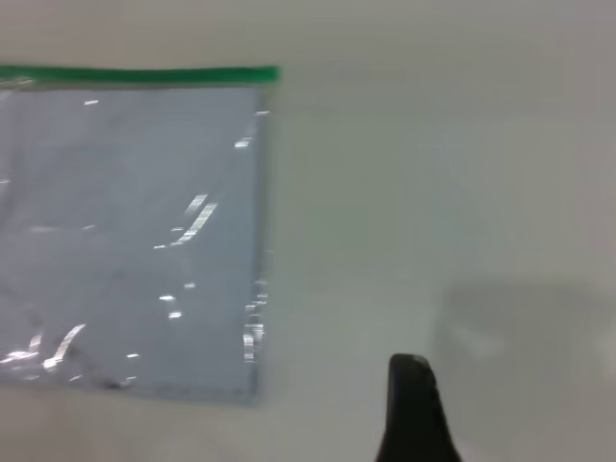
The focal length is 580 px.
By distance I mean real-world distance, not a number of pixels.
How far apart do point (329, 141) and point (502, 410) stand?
209 mm

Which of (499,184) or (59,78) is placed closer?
(499,184)

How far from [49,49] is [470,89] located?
0.32 metres

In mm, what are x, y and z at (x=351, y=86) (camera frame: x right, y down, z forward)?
(34, -106, 413)

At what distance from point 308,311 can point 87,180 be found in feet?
0.63

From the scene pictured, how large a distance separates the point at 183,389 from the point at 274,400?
0.211ft

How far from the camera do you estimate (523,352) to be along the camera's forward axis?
37.1 centimetres

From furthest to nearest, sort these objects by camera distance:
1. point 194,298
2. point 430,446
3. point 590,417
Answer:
point 194,298, point 590,417, point 430,446

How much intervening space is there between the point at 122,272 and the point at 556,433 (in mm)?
305

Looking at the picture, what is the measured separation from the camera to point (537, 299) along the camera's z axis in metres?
0.37

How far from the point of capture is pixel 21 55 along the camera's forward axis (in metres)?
0.46

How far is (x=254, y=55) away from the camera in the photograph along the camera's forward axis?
0.43 metres

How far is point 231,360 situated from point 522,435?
0.19 m

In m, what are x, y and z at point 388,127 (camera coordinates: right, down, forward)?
(0.059, -0.075, 0.405)

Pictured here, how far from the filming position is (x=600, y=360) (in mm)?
363

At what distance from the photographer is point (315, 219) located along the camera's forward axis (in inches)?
15.92

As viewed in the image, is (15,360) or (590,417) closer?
(590,417)

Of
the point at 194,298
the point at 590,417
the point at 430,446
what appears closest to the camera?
the point at 430,446

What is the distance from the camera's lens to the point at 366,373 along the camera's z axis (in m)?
0.39

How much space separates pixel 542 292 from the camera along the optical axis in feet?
1.23

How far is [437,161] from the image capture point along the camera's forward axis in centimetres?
39.7

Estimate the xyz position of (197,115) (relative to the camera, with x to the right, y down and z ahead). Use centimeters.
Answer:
(-7.7, -8.8, 42.8)
